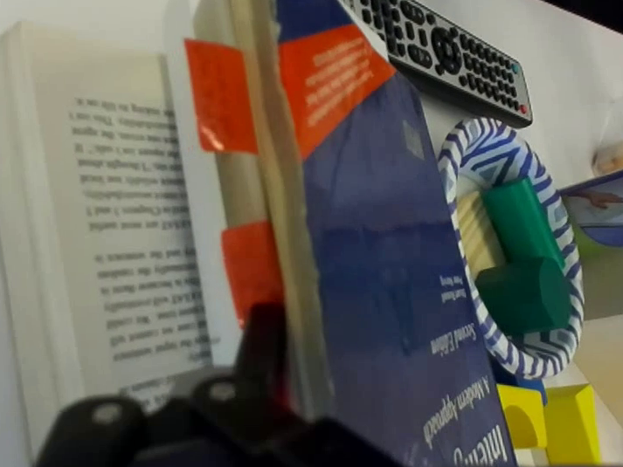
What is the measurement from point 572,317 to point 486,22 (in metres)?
0.237

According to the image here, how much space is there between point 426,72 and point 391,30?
3.2 cm

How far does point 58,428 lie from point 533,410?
28.6cm

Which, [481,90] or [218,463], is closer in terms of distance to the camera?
[218,463]

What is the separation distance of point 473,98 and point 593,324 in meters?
0.169

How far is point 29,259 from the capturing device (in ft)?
0.602

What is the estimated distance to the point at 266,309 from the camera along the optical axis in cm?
14.9

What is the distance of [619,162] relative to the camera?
1.872 ft

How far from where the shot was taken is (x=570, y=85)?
0.595 m

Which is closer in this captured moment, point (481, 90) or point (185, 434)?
point (185, 434)

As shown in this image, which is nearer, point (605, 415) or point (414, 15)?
point (414, 15)

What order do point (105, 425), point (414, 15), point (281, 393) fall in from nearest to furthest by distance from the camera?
point (105, 425) < point (281, 393) < point (414, 15)

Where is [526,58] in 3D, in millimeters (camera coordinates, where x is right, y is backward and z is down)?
(179, -532, -145)

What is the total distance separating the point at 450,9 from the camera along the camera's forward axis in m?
0.447

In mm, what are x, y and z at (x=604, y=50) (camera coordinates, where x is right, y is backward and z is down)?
(321, -699, -201)

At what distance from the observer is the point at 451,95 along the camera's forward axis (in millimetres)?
386

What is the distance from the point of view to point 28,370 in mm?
184

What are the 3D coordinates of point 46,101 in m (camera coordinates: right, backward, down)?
(-0.076, -0.190, -0.038)

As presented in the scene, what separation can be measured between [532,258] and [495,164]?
0.229 ft

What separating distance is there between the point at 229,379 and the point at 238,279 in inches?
1.82

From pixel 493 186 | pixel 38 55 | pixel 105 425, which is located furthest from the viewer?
pixel 493 186

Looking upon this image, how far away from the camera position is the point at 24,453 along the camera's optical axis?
0.604ft

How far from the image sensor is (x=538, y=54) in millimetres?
554
